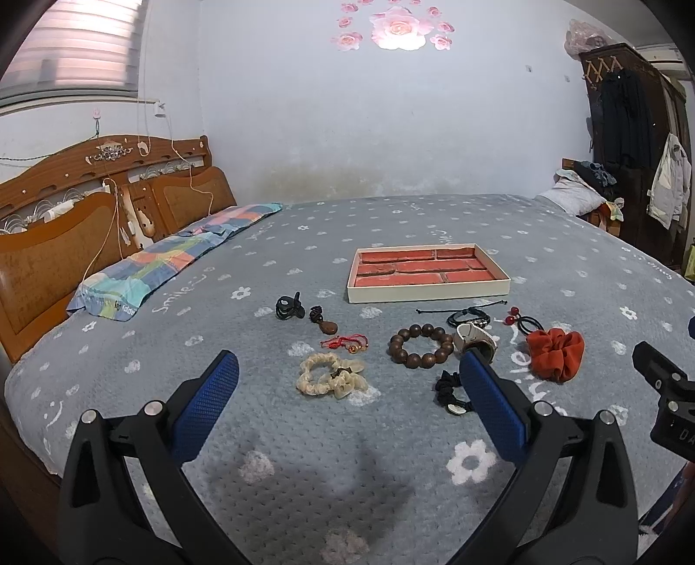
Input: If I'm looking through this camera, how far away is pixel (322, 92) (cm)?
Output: 148.7 cm.
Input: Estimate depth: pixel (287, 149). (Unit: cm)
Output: 167.0 cm.
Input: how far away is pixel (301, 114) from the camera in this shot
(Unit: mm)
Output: 1559 mm.
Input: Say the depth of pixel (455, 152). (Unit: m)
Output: 1.579 m.
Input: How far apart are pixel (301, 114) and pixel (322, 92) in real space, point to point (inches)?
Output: 8.2 in.
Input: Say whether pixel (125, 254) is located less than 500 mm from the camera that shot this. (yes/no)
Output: No.
